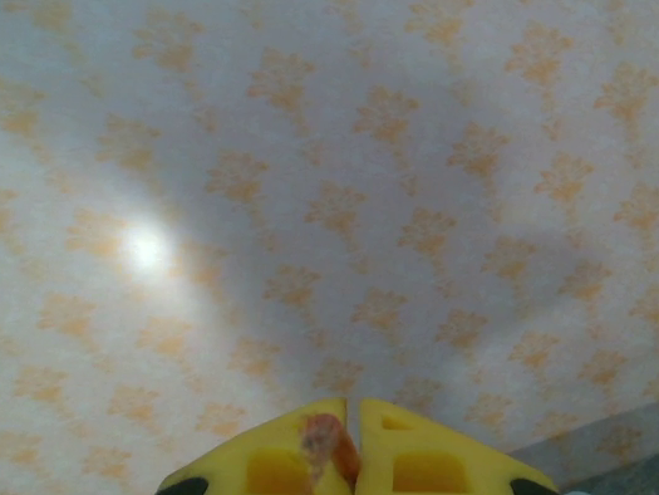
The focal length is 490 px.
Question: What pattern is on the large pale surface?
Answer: Repeated orange flowers

Question: depth of point (162, 77)
Tell me briefly.
Answer: 41.1 centimeters from the camera.

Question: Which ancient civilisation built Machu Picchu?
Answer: The Inca

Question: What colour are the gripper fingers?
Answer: The gripper fingers are yellow.

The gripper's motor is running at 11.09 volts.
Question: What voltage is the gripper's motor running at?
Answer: The gripper's motor is running at 11.09 volts.

Question: closer one? point (476, 288) / the spot @ (353, 131)
Answer in a sentence.
Answer: The nearer one is the spot @ (353, 131).

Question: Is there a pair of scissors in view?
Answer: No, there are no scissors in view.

Question: Range to point (62, 290)? Tell me briefly.
Answer: 48.7 centimeters.

Question: Depth reading at point (281, 259)? Answer in a sentence.
Answer: It's roughly 48.4 centimeters from the lens.

